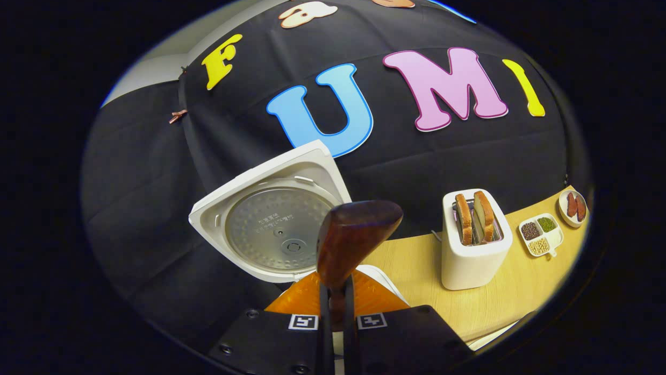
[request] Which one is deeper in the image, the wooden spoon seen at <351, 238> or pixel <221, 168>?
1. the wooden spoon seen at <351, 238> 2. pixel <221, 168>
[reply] 2
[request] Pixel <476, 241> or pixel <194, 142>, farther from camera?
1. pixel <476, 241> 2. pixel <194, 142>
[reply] 2
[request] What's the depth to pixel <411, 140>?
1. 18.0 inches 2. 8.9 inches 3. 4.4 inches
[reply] 1
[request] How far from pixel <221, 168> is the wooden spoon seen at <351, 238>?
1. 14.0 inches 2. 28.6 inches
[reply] 2
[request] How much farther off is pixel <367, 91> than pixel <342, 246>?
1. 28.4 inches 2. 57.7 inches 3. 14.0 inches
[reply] 3
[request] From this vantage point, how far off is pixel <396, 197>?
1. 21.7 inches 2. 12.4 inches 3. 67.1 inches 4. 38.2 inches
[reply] 1
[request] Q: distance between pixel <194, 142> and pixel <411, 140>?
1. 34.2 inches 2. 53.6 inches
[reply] 1
